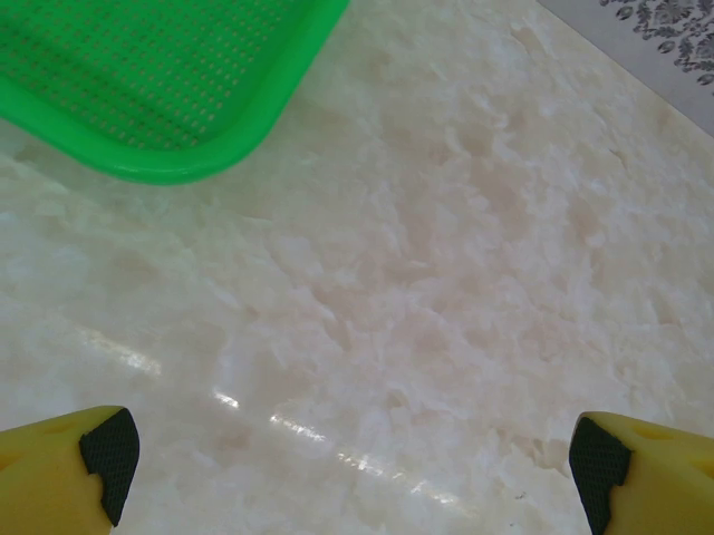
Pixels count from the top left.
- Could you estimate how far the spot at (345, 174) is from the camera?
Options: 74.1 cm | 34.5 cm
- 34.5 cm
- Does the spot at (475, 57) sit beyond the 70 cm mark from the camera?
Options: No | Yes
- No
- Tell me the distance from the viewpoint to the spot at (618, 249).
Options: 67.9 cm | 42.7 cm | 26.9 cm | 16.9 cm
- 42.7 cm
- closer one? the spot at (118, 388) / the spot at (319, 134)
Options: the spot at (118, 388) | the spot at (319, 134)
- the spot at (118, 388)
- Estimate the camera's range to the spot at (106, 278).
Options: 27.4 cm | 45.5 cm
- 27.4 cm
